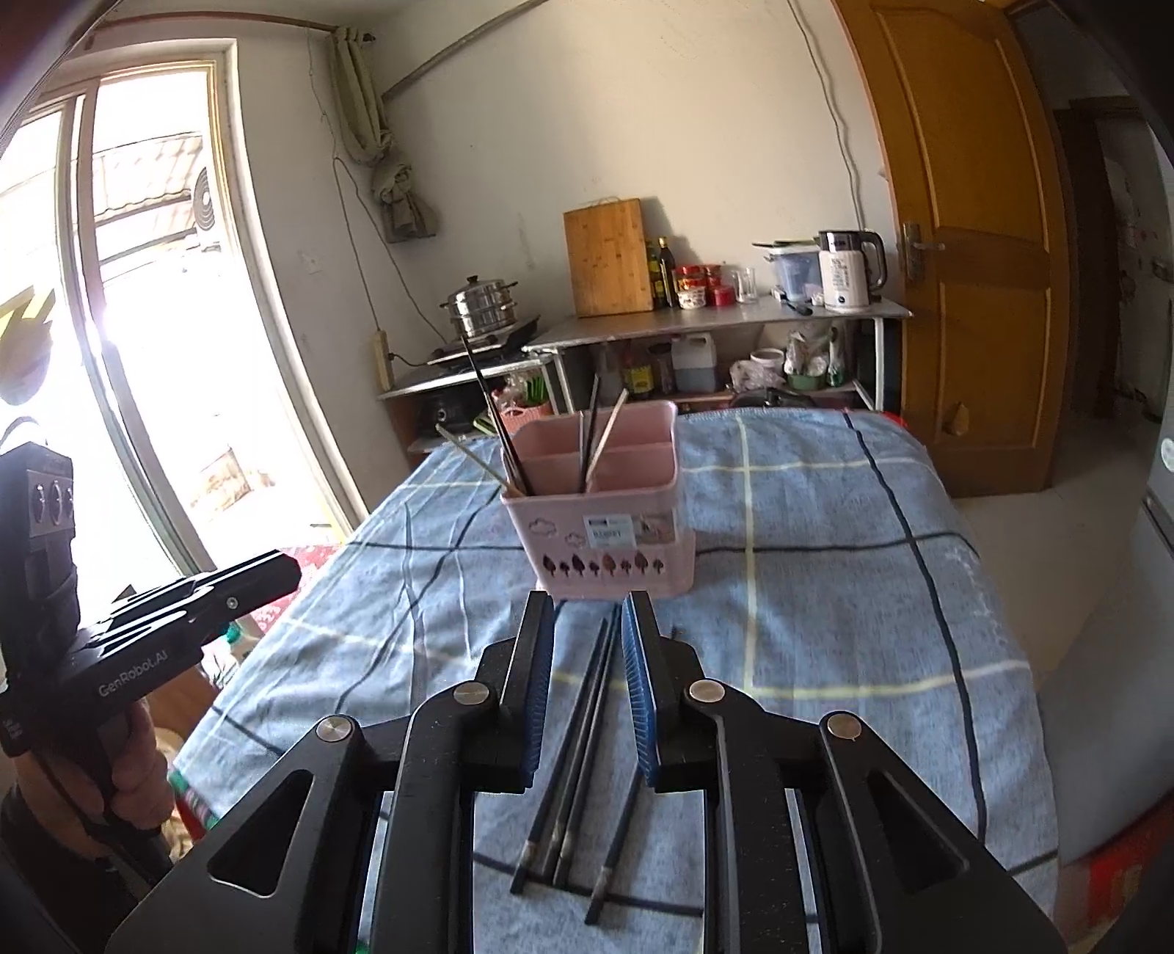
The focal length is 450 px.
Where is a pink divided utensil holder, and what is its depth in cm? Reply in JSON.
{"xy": [609, 541], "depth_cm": 36.8}
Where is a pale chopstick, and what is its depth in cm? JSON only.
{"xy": [511, 485], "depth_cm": 39.0}
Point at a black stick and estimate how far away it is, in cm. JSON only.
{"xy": [633, 793], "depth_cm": 23.4}
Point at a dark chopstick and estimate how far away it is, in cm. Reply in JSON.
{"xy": [601, 641], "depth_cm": 35.3}
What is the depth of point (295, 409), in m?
1.333
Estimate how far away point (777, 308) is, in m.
1.228
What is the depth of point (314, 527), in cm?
227.7
